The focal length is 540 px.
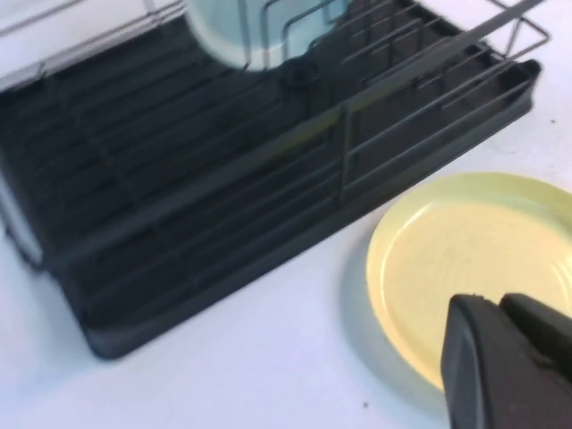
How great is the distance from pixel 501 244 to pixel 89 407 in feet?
1.01

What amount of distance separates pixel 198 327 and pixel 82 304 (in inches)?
3.21

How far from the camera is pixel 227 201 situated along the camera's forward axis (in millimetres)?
440

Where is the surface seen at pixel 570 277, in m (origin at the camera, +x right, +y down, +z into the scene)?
(0.199, 0.038, 0.374)

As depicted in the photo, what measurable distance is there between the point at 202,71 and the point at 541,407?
506mm

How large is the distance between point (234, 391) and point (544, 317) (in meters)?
0.29

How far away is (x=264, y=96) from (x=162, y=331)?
9.36 inches

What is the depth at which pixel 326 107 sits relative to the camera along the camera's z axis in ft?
1.60

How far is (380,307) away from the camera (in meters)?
0.37

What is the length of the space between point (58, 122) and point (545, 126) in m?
0.43

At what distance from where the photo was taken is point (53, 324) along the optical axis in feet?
1.33

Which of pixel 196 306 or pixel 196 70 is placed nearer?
pixel 196 306

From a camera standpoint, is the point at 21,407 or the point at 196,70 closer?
the point at 21,407

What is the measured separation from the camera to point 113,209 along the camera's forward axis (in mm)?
445

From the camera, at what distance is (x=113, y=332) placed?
0.36 m

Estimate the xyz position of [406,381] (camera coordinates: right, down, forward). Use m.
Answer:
(0.081, 0.102, 0.349)

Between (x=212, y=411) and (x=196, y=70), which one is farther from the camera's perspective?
(x=196, y=70)

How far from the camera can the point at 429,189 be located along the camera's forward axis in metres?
0.42

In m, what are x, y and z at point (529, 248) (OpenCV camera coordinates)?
(0.178, 0.019, 0.390)

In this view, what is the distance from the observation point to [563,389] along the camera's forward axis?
0.250ft

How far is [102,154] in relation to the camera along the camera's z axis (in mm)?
482
